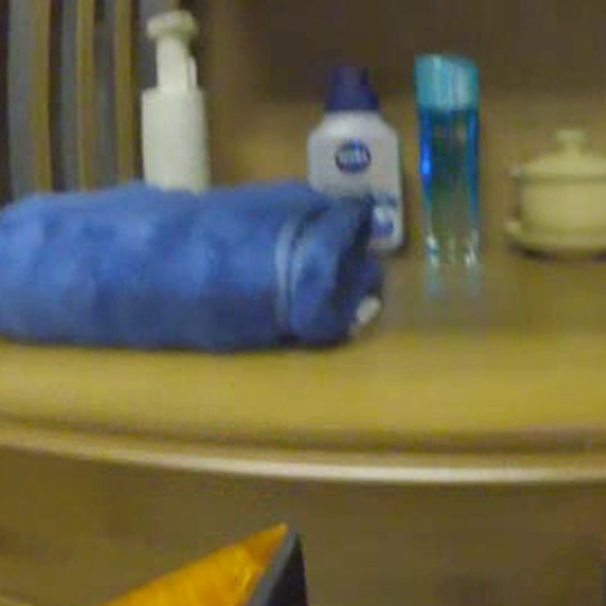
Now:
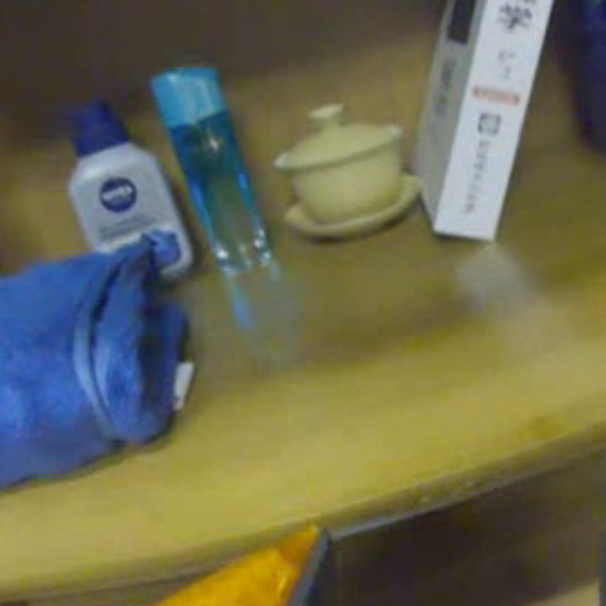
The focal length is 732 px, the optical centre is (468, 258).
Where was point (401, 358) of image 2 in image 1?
[581, 344]
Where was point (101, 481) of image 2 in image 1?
[251, 365]
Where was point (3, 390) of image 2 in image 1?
[196, 245]
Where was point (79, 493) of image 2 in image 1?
[205, 374]
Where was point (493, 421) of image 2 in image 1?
out of view
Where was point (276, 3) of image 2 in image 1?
[553, 32]
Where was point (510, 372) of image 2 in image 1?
out of view
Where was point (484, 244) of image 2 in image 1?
out of view
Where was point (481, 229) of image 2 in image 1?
out of view
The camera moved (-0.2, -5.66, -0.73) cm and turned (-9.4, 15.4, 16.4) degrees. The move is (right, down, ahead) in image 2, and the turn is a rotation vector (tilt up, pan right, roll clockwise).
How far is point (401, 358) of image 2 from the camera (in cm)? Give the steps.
Same point in image 1: (581, 344)
Lens distortion: too large to triangulate
Depth ≈ 28.7 cm
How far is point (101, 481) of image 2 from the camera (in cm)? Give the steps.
Same point in image 1: (251, 365)
Lens distortion: too large to triangulate
Depth ≈ 23.8 cm
